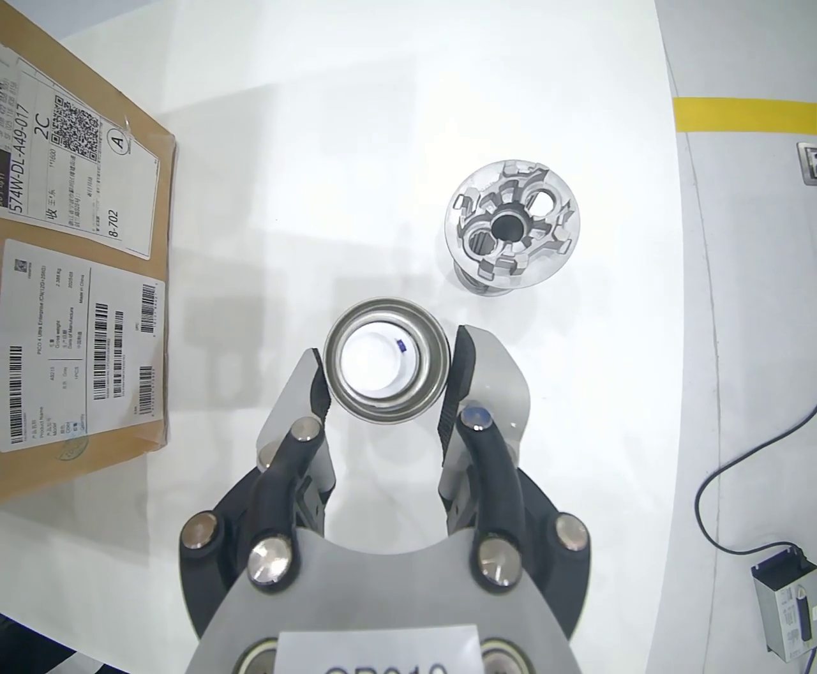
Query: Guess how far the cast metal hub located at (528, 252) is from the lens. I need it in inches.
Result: 5.3 inches
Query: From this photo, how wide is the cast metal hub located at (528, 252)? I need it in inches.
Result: 2.3 inches
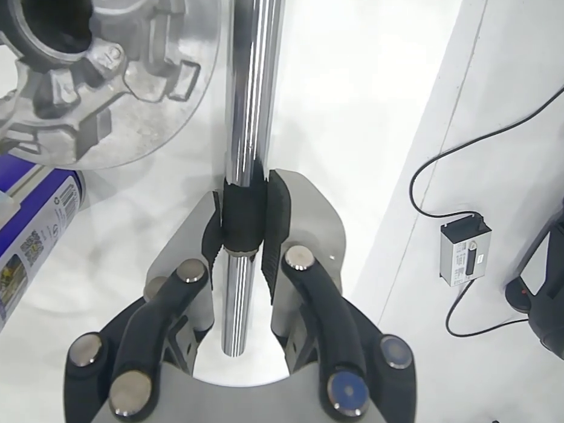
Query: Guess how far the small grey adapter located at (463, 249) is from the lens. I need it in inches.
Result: 33.9 inches
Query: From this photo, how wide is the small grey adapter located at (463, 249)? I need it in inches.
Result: 5.7 inches
